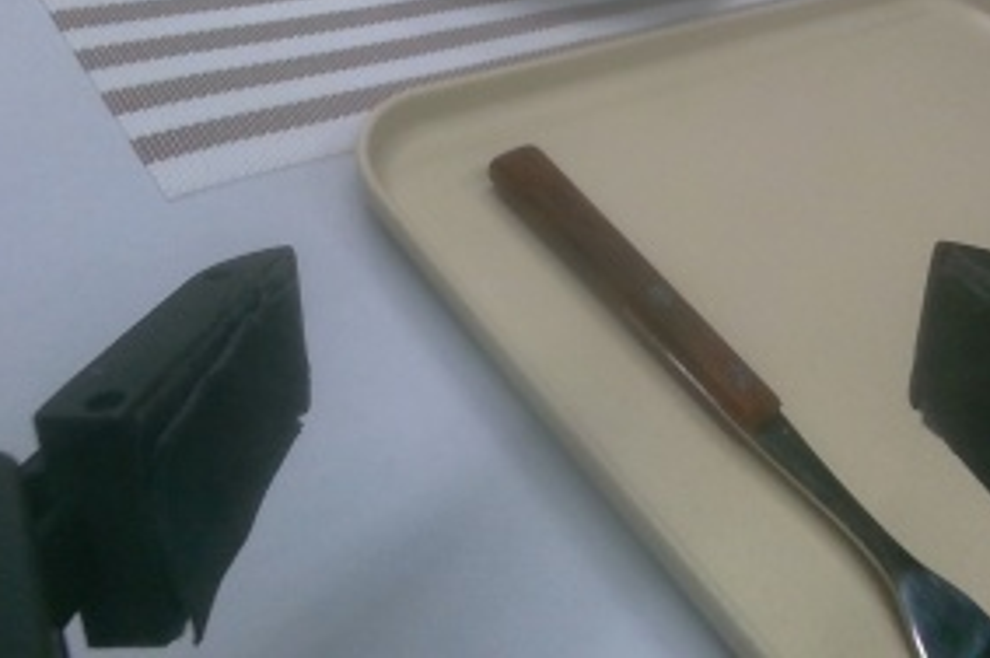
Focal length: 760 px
Compute the real length of the dark wooden handle at x=543, y=194. Use cm. Roughly is fine. Spell it out.

Ten centimetres

the depth at the dark wooden handle at x=543, y=194 in cm? Roughly is fine. Spell it out.

Twenty-one centimetres

Say the depth of the tray at x=799, y=138. Use cm. Roughly is fine. Spell it out.

Twenty-eight centimetres

